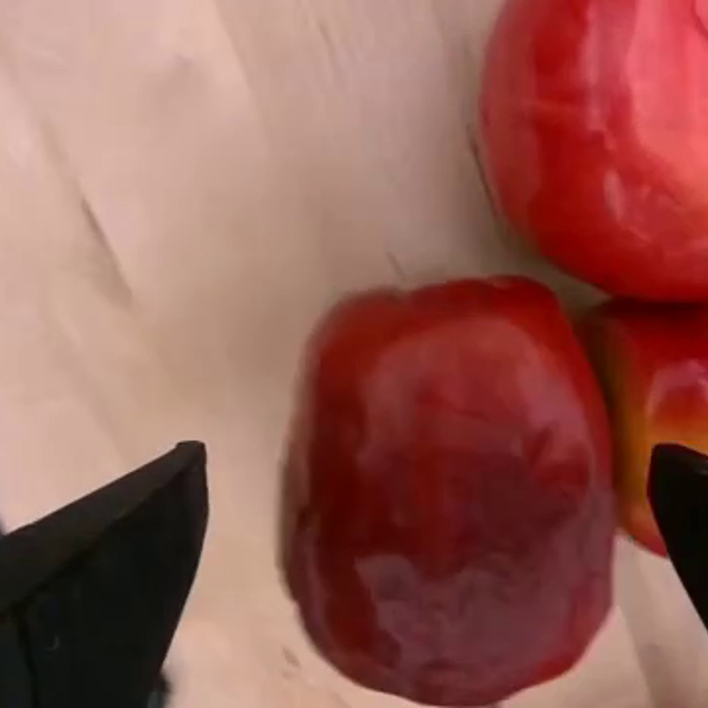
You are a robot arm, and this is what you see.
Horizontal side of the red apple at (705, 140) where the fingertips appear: left
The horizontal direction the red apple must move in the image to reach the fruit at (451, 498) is left.
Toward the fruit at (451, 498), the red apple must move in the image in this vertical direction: down.
